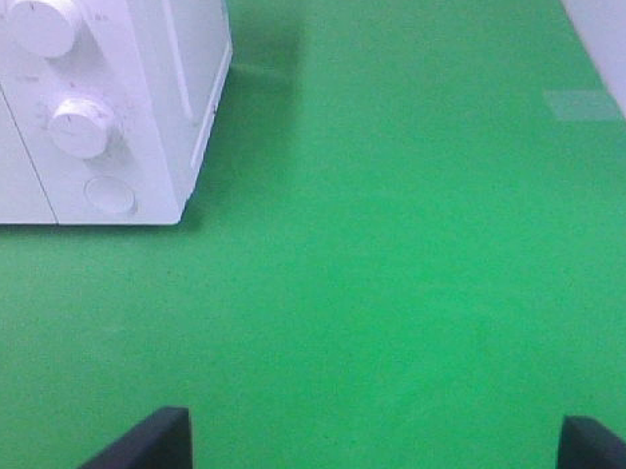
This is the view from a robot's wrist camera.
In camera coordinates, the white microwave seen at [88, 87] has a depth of 16.9 inches.
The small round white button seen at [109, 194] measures 1.3 inches across.
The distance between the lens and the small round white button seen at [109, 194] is 19.3 inches.
